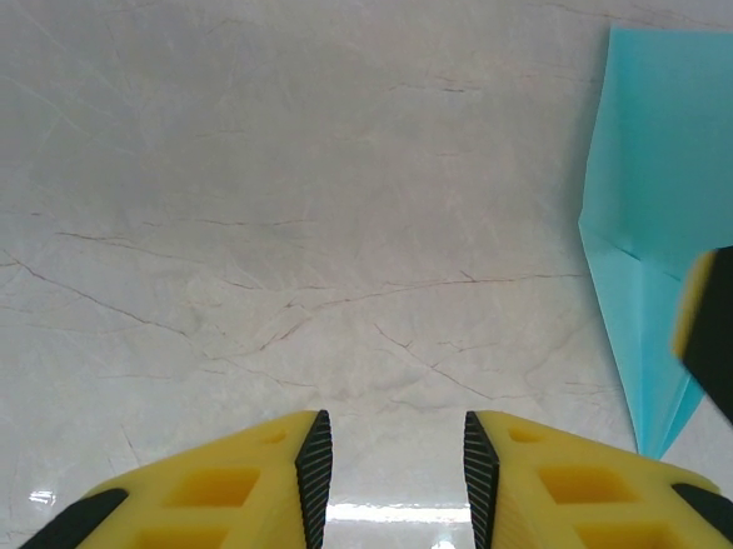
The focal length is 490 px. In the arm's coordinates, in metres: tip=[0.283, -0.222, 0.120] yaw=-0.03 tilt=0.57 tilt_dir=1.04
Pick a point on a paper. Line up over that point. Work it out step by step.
Paper: pixel (668, 105)
Spot straight below the gripper: (318, 351)
Error right in the image ≈ 0.155 m
Error up in the image ≈ 0.105 m
Image right, in the arm's axes = (cos(yaw), sin(yaw)) = (cos(-0.03), sin(-0.03)) = (1.000, -0.030)
Image up, in the arm's axes = (-sin(yaw), cos(yaw)) = (0.030, 1.000)
Move = error right · image right + error up · image up = 0.155 · (1.000, -0.030) + 0.105 · (0.030, 1.000) = (0.158, 0.100) m
Target = tip + move = (0.283, -0.222) + (0.158, 0.100) = (0.441, -0.122) m
Length of the move = √(0.158² + 0.100²) = 0.187 m
Lined up already (within 0.02 m)? 0.187 ≥ 0.02, so no
